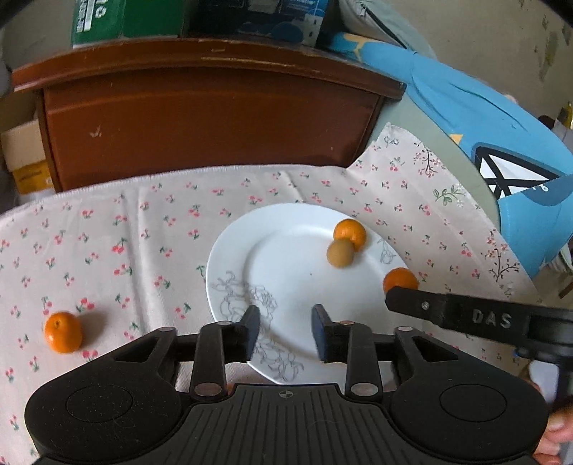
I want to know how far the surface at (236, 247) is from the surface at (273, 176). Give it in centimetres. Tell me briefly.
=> Approximately 14.2 centimetres.
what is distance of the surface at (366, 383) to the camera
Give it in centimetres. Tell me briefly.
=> About 6.3 centimetres.
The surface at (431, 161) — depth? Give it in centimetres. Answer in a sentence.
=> That's 30.7 centimetres.
